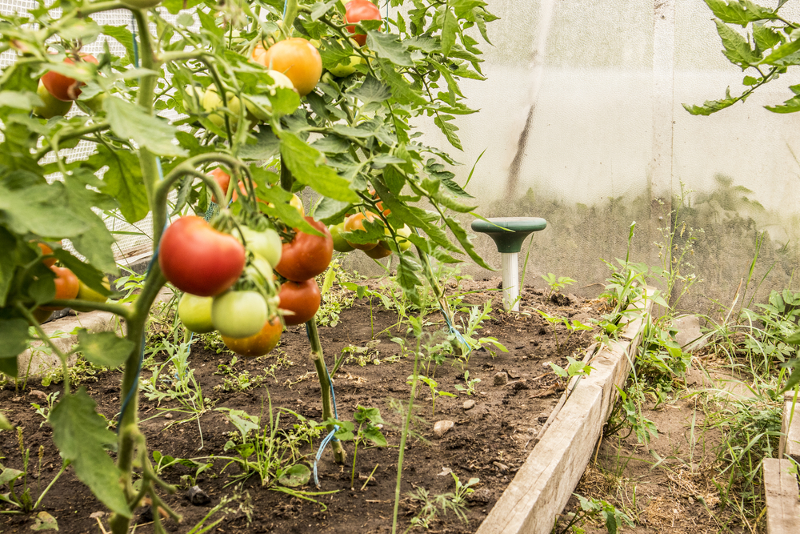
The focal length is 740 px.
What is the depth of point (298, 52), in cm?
81.2
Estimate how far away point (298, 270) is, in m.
0.84
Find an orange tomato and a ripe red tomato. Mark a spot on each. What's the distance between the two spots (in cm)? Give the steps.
Orange tomato: at (257, 340), depth ≈ 79.0 cm
Ripe red tomato: at (200, 257), depth ≈ 59.7 cm
Difference in the image plane ≈ 8.7 cm
Depth difference = 79.0 − 59.7 = 19.3 cm
Straight-line distance = √(difference in the image plane² + depth difference²) = √(8.7² + 19.3²) = 21.2 cm
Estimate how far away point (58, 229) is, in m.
0.60
